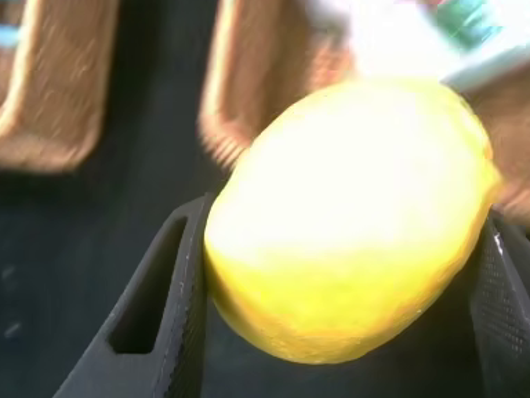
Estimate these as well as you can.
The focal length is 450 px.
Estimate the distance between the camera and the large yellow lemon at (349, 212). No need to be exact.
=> 10 centimeters
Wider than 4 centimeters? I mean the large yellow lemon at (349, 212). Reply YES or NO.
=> YES
